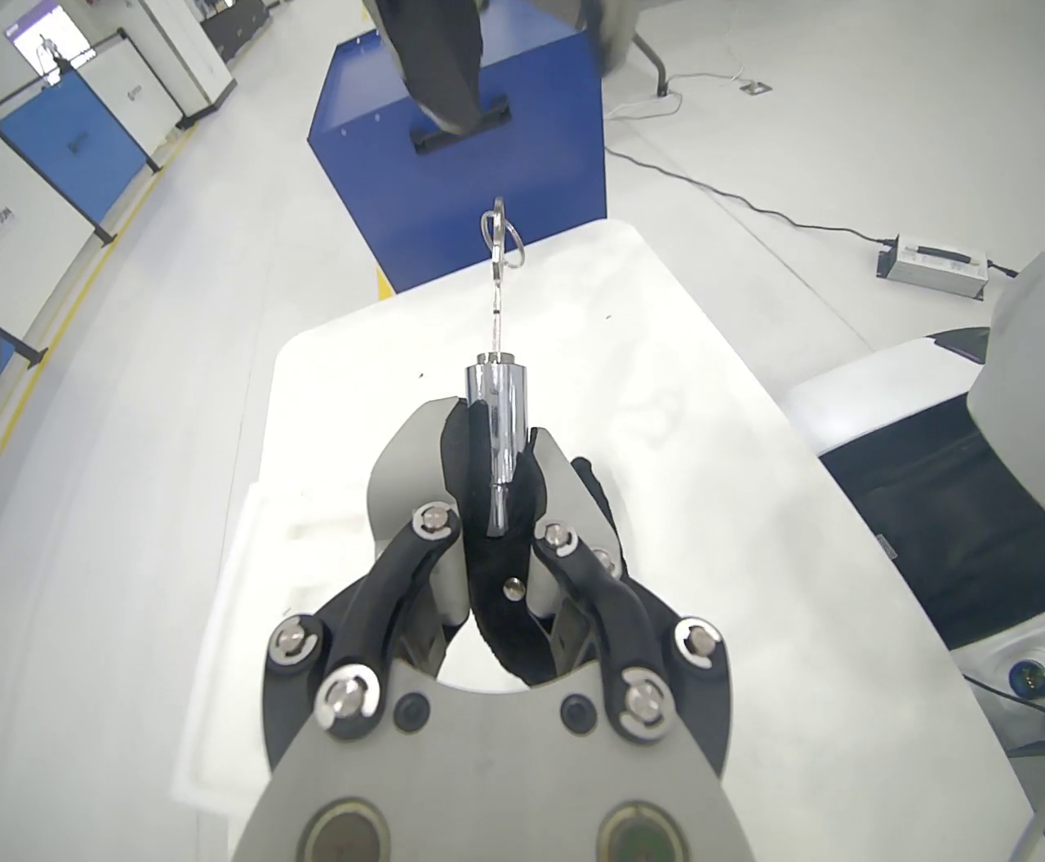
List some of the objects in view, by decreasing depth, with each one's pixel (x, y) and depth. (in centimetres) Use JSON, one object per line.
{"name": "white partition panel", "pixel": [118, 75], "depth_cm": 344.0}
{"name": "blue metal box", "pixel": [417, 195], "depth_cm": 58.7}

